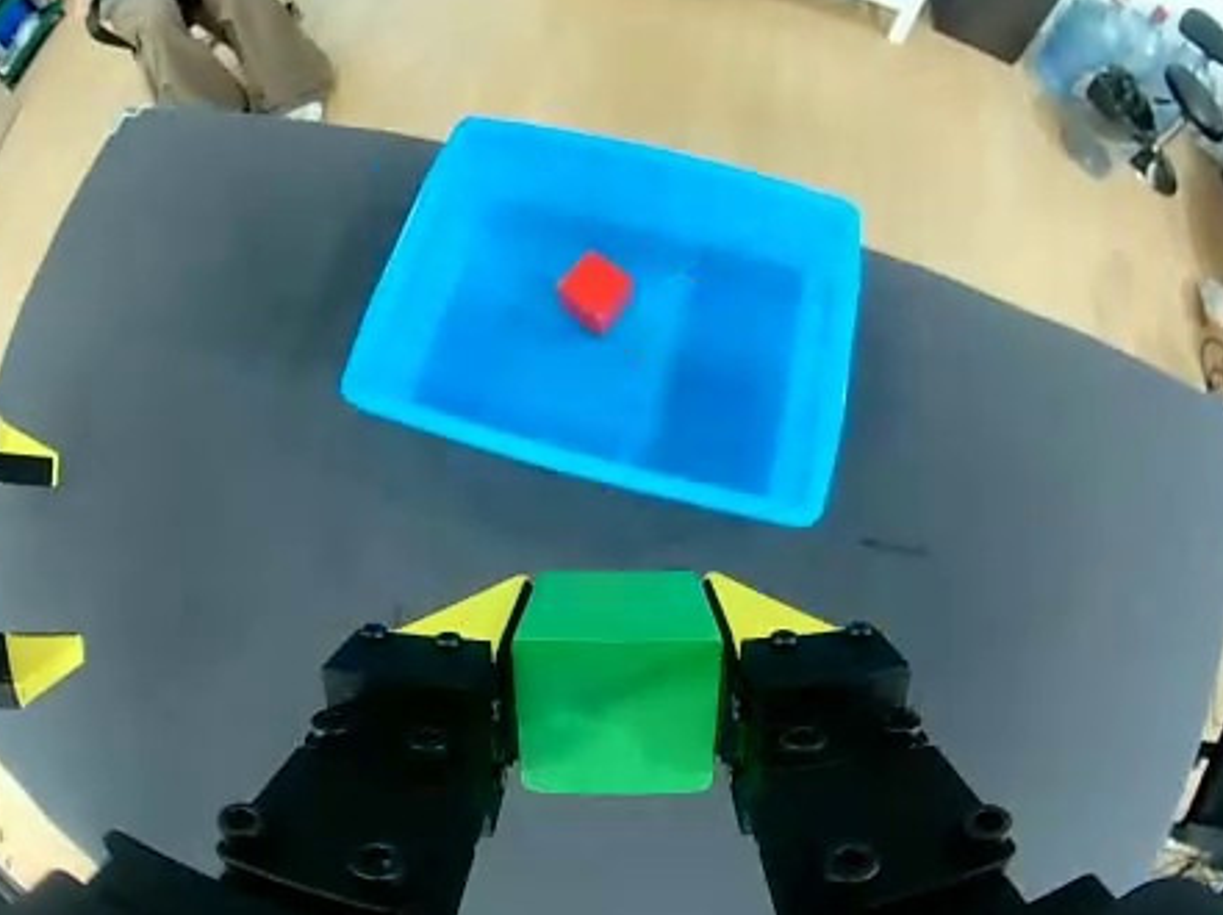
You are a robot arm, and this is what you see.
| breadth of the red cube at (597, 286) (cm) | 3.7 |
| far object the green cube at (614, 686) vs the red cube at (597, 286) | red cube |
